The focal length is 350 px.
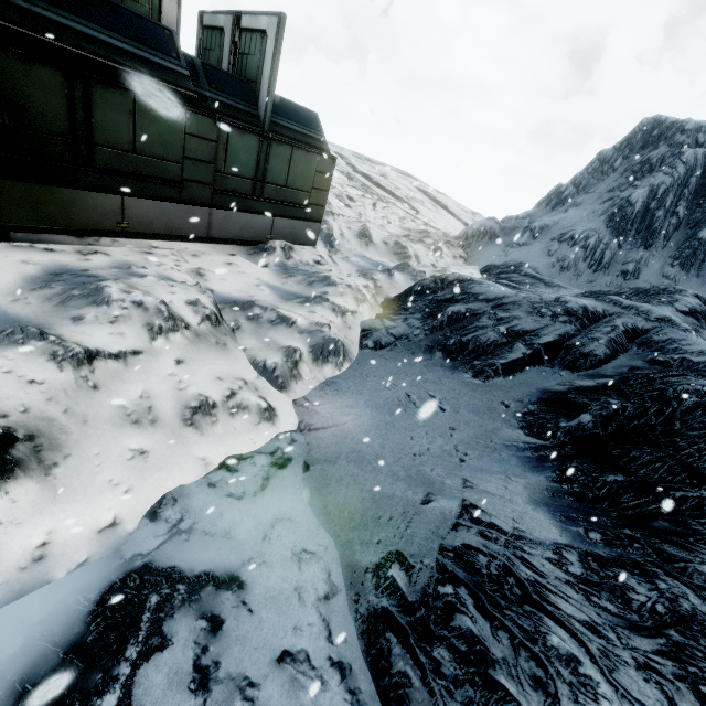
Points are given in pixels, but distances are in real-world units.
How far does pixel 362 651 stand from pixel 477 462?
9.00 ft

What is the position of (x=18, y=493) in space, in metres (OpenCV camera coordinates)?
(-3.05, 1.28, 3.21)

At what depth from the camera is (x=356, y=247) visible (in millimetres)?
13789

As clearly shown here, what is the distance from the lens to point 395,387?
6.47m

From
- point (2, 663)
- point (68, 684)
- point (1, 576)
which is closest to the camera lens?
point (68, 684)

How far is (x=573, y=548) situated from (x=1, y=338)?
6.49 meters

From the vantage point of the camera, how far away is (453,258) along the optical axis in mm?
19938

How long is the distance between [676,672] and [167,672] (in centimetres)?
366

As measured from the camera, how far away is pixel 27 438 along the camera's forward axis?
3383 mm

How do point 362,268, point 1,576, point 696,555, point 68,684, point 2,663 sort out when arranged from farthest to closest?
point 362,268 > point 696,555 > point 1,576 > point 2,663 > point 68,684

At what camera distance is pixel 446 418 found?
584 centimetres

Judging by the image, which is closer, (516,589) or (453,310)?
(516,589)

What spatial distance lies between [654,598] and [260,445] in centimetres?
437

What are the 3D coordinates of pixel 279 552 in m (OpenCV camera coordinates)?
(-0.77, 2.10, 3.72)

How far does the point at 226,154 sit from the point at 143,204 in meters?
2.11

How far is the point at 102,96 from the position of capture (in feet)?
19.5

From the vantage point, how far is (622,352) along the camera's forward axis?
25.0ft

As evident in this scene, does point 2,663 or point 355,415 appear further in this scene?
point 355,415

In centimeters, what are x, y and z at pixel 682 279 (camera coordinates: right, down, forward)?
(1574, -351, 1688)

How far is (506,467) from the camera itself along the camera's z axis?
4965 mm

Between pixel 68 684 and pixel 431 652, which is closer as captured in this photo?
pixel 68 684

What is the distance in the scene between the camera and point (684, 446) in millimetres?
4422

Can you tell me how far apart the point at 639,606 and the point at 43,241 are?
10221 millimetres
